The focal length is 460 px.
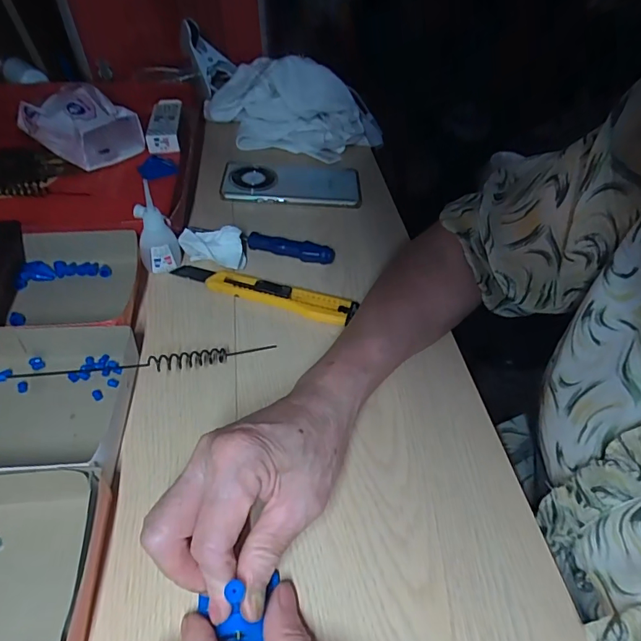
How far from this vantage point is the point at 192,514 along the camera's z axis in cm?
23.0

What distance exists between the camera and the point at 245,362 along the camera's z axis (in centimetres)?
37.2

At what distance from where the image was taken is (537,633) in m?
0.262

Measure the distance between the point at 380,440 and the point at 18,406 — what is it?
0.865 feet

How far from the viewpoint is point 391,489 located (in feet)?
1.020

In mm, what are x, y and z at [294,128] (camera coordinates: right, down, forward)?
(-35, -258, 616)

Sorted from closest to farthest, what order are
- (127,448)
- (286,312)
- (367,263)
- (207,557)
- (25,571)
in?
(207,557)
(25,571)
(127,448)
(286,312)
(367,263)

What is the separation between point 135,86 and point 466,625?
735 millimetres

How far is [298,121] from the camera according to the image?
61.3cm

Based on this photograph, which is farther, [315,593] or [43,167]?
[43,167]

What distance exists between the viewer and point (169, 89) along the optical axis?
647mm

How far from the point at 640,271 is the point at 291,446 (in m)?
0.219

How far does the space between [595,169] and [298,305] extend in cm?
24.2

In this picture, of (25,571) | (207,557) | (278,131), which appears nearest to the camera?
(207,557)

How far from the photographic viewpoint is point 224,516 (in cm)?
22.6

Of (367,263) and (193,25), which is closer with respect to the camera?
(367,263)

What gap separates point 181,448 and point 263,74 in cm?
50.4

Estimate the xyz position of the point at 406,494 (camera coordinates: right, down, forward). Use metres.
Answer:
(0.058, 0.117, 0.309)

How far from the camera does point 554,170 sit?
323 mm

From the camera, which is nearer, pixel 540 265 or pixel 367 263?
pixel 540 265

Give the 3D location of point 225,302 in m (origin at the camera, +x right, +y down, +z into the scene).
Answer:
(-0.087, -0.016, 0.419)

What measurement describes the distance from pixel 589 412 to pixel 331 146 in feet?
1.529

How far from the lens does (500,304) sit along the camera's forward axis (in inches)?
16.41
